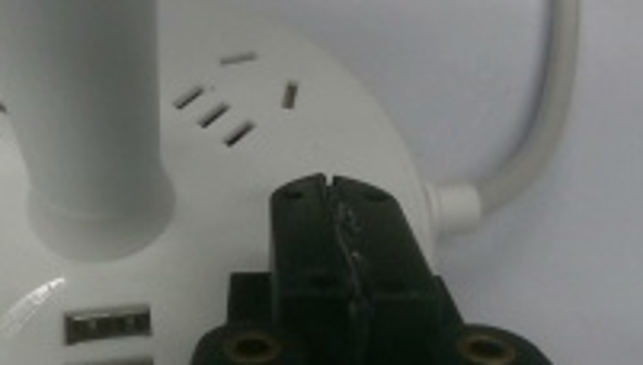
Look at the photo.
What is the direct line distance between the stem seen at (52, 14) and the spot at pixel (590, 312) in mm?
about 126mm
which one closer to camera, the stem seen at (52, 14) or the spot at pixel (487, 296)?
the stem seen at (52, 14)
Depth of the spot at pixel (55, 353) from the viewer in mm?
about 99mm
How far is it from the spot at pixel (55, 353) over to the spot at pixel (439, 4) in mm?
about 153mm
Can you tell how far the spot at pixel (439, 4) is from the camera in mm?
about 208mm
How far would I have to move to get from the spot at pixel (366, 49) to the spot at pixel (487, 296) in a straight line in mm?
about 77mm
